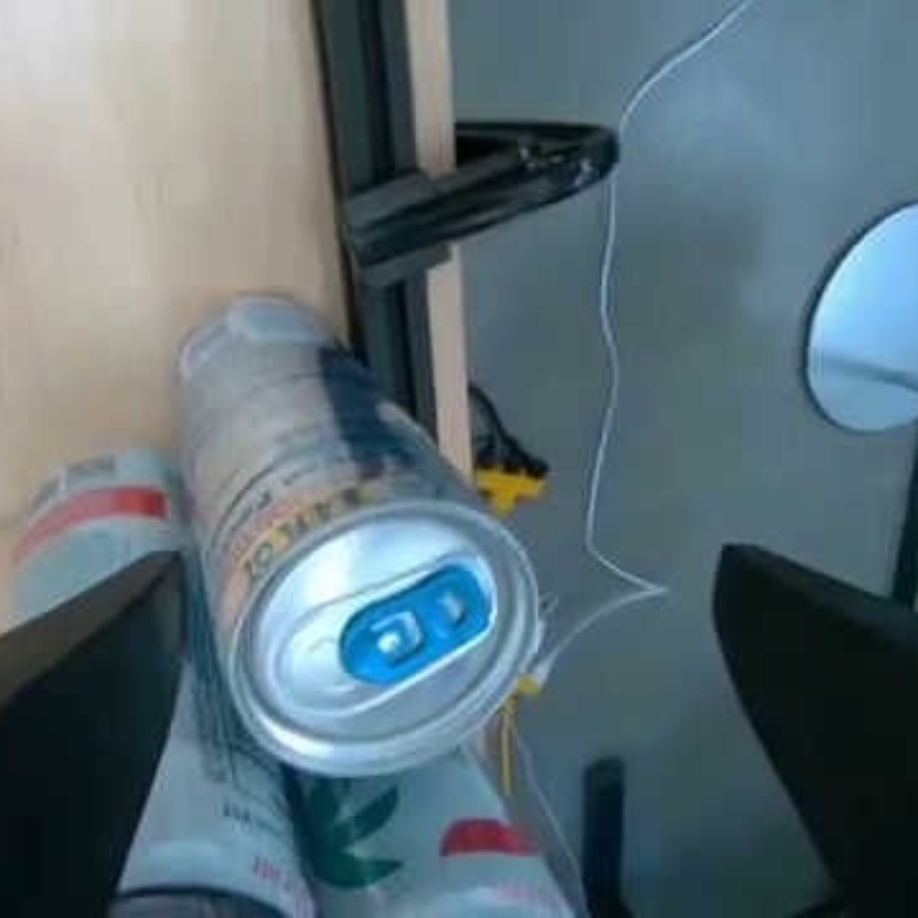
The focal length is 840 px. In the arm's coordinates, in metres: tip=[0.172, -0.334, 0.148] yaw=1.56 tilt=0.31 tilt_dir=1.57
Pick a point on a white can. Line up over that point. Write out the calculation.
White can: at (212, 842)
Where the gripper would land: (390, 530)
Gap right in the image ≈ -0.033 m
Gap up in the image ≈ -0.041 m
Image right, in the arm's axes = (cos(yaw), sin(yaw)) = (cos(1.56), sin(1.56)) = (0.011, 1.000)
Image up, in the arm's axes = (-sin(yaw), cos(yaw)) = (-1.000, 0.011)
Move = gap right × image right + gap up × image up = -0.033 × (0.011, 1.000) + (-0.041) × (-1.000, 0.011) = (0.041, -0.033) m
New position = tip + move = (0.172, -0.334) + (0.041, -0.033) = (0.213, -0.367) m
Distance to move = √(0.041² + (-0.033)²) = 0.053 m
Lined up already (within 0.02 m)? 0.053 ≥ 0.02, so no
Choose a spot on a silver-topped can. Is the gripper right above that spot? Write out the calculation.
Silver-topped can: at (371, 587)
Where the gripper would land: (390, 530)
Gap right in the image ≈ -0.004 m
Gap up in the image ≈ -0.010 m
Image right, in the arm's axes = (cos(yaw), sin(yaw)) = (cos(1.56), sin(1.56)) = (0.011, 1.000)
Image up, in the arm's axes = (-sin(yaw), cos(yaw)) = (-1.000, 0.011)
Move = gap right × image right + gap up × image up = -0.004 × (0.011, 1.000) + (-0.010) × (-1.000, 0.011) = (0.010, -0.004) m
New position = tip + move = (0.172, -0.334) + (0.010, -0.004) = (0.182, -0.338) m
Distance to move = √(0.010² + (-0.004)²) = 0.011 m
Lined up (within 0.02 m)? 0.011 < 0.02, so yes
